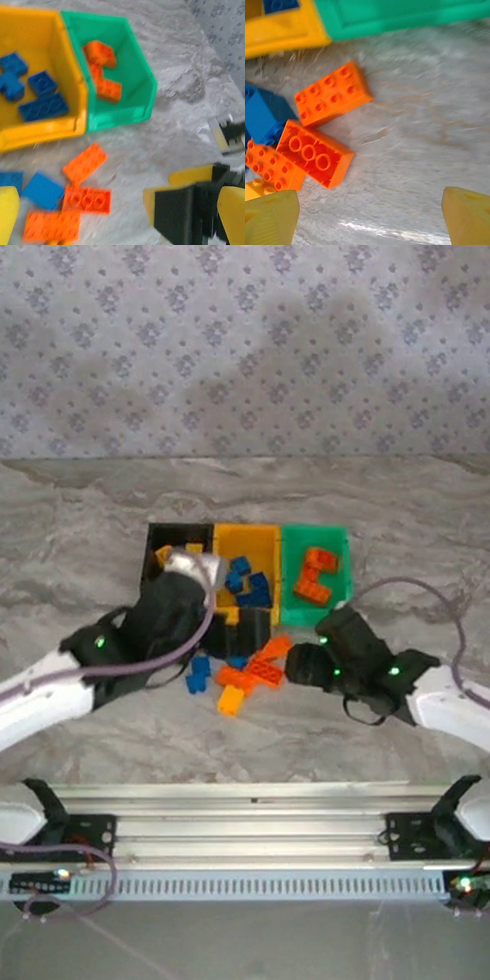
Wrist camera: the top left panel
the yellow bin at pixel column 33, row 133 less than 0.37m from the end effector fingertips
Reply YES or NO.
YES
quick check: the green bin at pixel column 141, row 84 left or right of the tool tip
Going by the photo, right.
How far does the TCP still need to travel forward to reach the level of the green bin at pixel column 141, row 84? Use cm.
Estimated 26.5cm.
